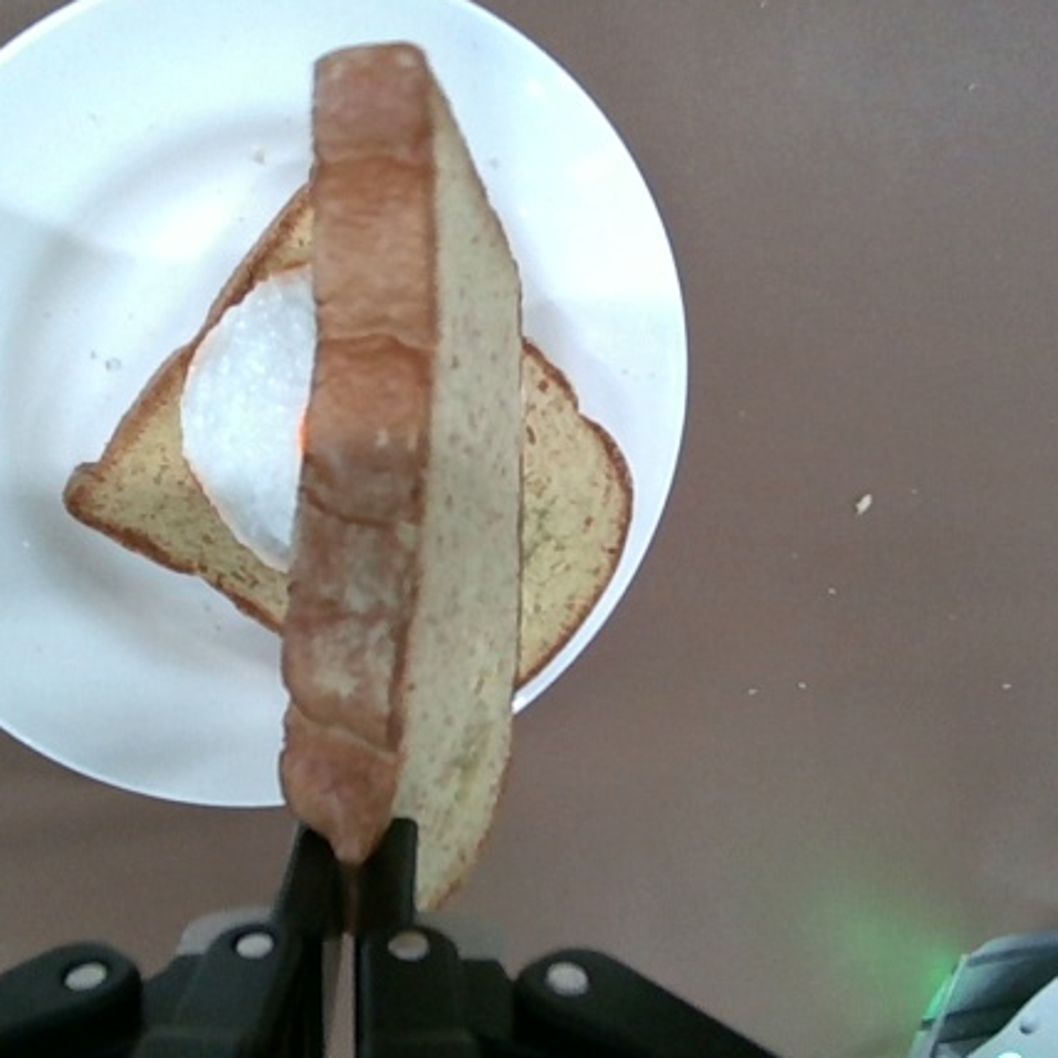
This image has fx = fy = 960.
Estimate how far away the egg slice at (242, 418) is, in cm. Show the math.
True size ≈ 6.4 cm
Opposite edges: (230, 529), (258, 286)
Apparent size = √((258 − 230)² + (529 − 286)²) = 245 px
Depth = focal length × true size ÷ apparent size = 960 × 6.4 ÷ 245 = 25.1 cm
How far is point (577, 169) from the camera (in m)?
0.259
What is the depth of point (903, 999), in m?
0.501
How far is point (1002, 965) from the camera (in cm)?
52.2
